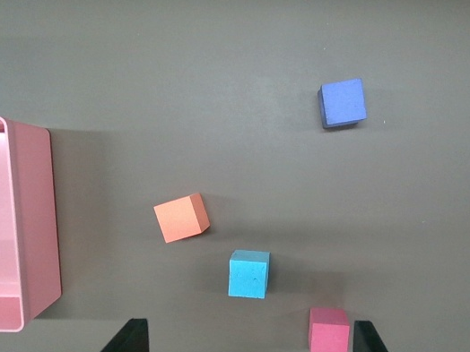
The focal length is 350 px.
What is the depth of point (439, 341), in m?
0.608
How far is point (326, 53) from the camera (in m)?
0.552
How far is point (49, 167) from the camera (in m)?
0.584
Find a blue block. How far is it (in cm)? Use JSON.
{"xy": [342, 103], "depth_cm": 50.4}
